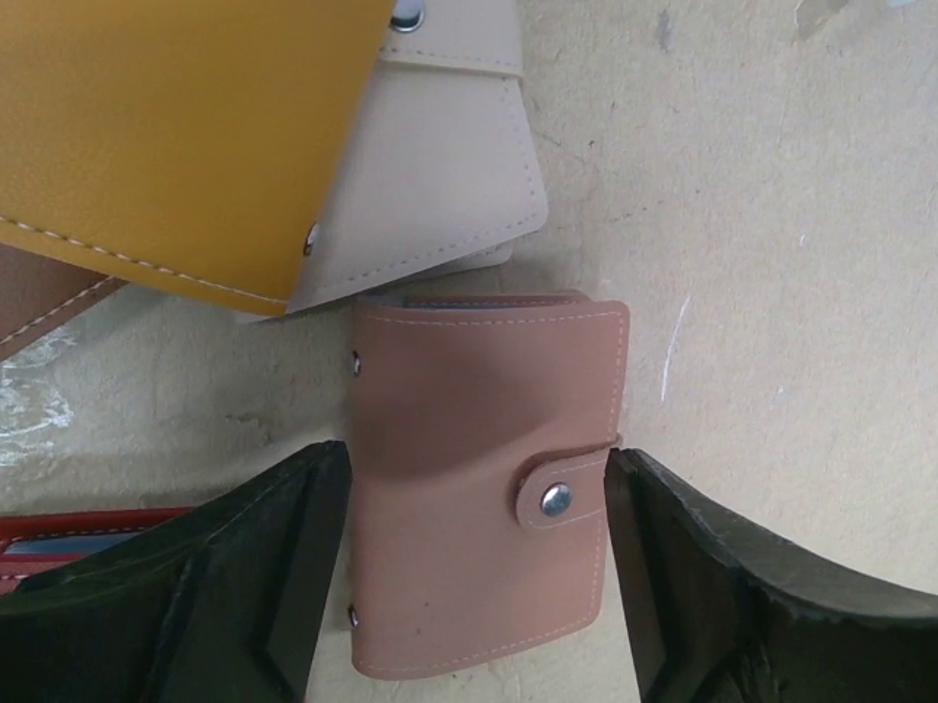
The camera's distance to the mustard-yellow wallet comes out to 8.9 cm.
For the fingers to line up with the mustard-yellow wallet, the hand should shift 4.9 cm to the left.
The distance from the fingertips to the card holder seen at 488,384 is 2.0 cm.
